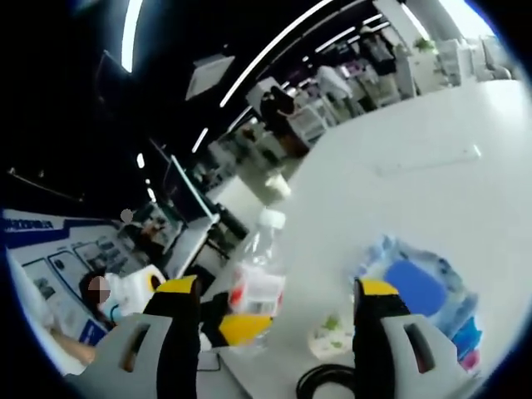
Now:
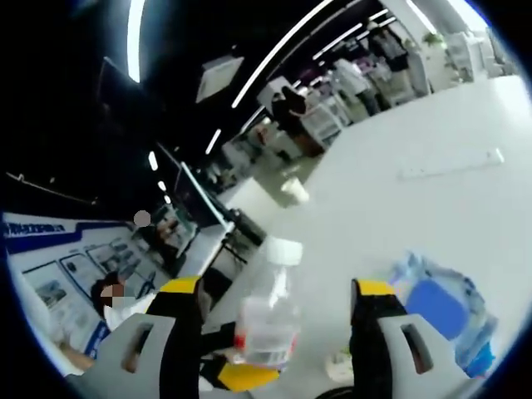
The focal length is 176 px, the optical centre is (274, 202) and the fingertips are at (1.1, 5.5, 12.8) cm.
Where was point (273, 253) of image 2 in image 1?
[263, 218]
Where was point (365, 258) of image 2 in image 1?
[342, 244]
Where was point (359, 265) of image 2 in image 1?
[337, 251]
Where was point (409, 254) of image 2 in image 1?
[383, 237]
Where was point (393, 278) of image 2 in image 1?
[369, 261]
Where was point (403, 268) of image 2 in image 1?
[378, 250]
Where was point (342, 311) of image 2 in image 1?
[322, 292]
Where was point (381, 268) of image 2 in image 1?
[357, 251]
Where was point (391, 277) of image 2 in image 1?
[366, 259]
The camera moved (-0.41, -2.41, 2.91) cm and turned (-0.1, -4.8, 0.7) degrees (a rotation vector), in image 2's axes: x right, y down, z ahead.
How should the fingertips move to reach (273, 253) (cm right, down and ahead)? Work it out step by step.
Match in image 1: (263, 218)
Lens distortion: small
Without the rotation = (263, 218) rotated by (0.1, 4.8, -0.7) degrees = (278, 218)
Parallax in y = 218 - 253 = -35 px
Pixels from centre = 218 - 202 = 16 px
Depth = (focal length · move down - pixels from centre · move ahead) / parallax = (176 · (-2.41) - 16 · 2.91) / (-35) = (-424.16 - 46.56) / (-35) = -470.72 / (-35) = 13.4 cm
Right of the camera = (x - centre x) · depth / focal length = (273 - 274) · 13.4 / 176 = -0.1 cm
Down from the camera = (y - centre y) · depth / focal length = (253 - 202) · 13.4 / 176 = 3.9 cm
Offset = (right, down, depth) - fingertips = (-0.1, 3.9, 13.4) - (1.1, 5.5, 12.8) = (-1.2, -1.6, 0.6) cm
Is that point where the fingertips would close? maybe
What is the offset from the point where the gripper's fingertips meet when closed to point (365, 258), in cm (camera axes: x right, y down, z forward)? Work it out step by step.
Match in image 1: (342, 244)
Lens distortion: too large to triangulate
Depth by eye ≈ 29.2 cm
Right of the camera ≈ 17.4 cm
Down from the camera ≈ 10.6 cm
Offset = (right, down, depth) - fingertips = (17.4, 10.6, 29.2) - (1.1, 5.5, 12.8) = (16.3, 5.1, 16.4) cm
Is that point where the fingertips would close? no
